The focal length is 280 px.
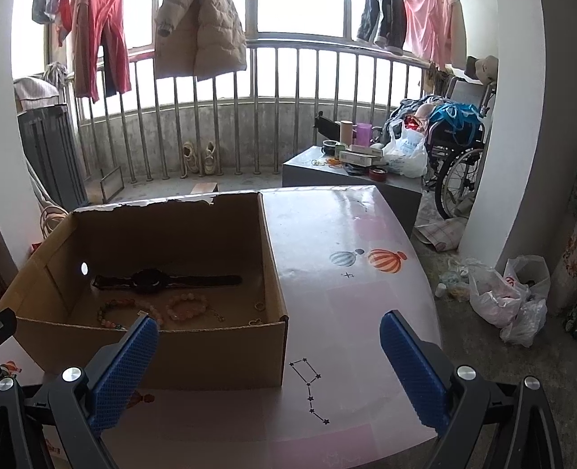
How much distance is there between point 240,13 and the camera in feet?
5.137

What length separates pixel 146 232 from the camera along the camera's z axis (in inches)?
14.15

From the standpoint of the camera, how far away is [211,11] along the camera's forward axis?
3.480 feet

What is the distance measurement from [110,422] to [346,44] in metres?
2.242

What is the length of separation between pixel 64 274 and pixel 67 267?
13 millimetres

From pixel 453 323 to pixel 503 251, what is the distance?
0.397 meters

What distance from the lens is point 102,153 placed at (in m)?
1.793

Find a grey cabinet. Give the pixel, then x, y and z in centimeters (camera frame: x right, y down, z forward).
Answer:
(341, 177), at (19.3, -20.5, 97.7)

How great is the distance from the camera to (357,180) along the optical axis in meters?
0.959

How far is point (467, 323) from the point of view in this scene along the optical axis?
884 millimetres

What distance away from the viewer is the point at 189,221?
36.4 cm

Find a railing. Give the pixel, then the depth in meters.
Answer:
(314, 92), 1.817 meters

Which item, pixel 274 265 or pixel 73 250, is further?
pixel 73 250

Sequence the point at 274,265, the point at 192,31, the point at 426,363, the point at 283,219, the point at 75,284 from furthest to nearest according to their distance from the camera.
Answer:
the point at 192,31, the point at 283,219, the point at 75,284, the point at 274,265, the point at 426,363

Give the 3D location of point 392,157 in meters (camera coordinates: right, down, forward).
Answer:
(0.412, -0.302, 0.998)

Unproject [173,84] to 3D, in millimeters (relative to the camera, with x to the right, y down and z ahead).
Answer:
(-799, -1082, 1636)

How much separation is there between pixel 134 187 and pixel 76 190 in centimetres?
63.2

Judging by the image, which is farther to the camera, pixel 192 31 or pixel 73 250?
pixel 192 31

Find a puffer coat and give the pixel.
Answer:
[198,20]

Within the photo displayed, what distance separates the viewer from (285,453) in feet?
0.613
